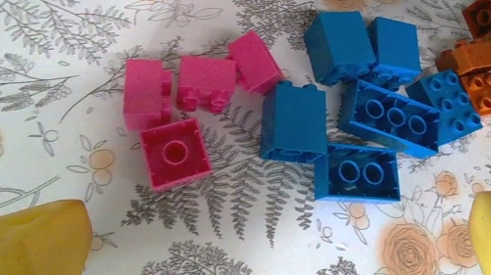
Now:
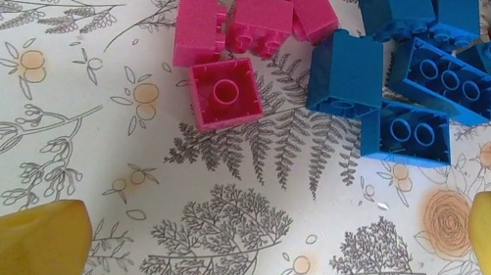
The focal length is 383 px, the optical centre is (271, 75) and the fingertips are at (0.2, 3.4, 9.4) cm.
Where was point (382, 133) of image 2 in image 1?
[331, 177]
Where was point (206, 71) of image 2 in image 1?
[155, 134]
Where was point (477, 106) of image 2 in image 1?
[425, 139]
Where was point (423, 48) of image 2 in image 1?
[368, 88]
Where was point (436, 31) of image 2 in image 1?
[379, 71]
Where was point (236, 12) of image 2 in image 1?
[181, 76]
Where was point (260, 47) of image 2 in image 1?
[209, 104]
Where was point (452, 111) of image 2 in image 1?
[401, 146]
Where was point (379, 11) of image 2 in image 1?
[323, 57]
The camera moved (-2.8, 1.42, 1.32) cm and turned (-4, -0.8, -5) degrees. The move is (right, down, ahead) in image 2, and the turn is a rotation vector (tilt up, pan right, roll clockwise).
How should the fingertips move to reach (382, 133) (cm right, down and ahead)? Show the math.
In image 1: (331, 177)
Lens distortion: small
Without the rotation = (331, 177) rotated by (4, 0.8, 5) degrees = (328, 154)
Disparity in x = 328 - 382 = -54 px
Pixels from centre = 328 - 271 = 57 px
Depth = (focal length × move right - pixels from centre × move ahead) / disparity = (383 × (-2.8) - 57 × 1.32) / (-54) = (-1072.4 - 75.24) / (-54) = -1147.64 / (-54) = 21.3 cm
Right of the camera = (x - centre x) × depth / focal length = (382 - 271) × 21.3 / 383 = 6.2 cm
Down from the camera = (y - centre y) × depth / focal length = (133 - 75) × 21.3 / 383 = 3.2 cm
From the fingertips = (right, down, depth) - fingertips = (6.2, 3.2, 21.3) - (0.2, 3.4, 9.4) = (6.0, -0.2, 11.9) cm
If I closed now, would that point be between the fingertips? no
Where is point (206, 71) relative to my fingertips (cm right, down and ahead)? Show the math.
In image 1: (155, 134)
Lens distortion: small
Without the rotation = (155, 134) rotated by (4, 0.8, 5) degrees = (158, 97)
Disparity in x = 158 - 206 = -48 px
Pixels from centre = 158 - 271 = -113 px
Depth = (focal length × move right - pixels from centre × move ahead) / disparity = (383 × (-2.8) - (-113) × 1.32) / (-48) = (-1072.4 - (-149.16)) / (-48) = -923.24 / (-48) = 19.2 cm
Right of the camera = (x - centre x) × depth / focal length = (206 - 271) × 19.2 / 383 = -3.3 cm
Down from the camera = (y - centre y) × depth / focal length = (71 - 75) × 19.2 / 383 = -0.2 cm
From the fingertips = (right, down, depth) - fingertips = (-3.3, -0.2, 19.2) - (0.2, 3.4, 9.4) = (-3.5, -3.6, 9.8) cm
If I closed now, would that point be between the fingertips? no
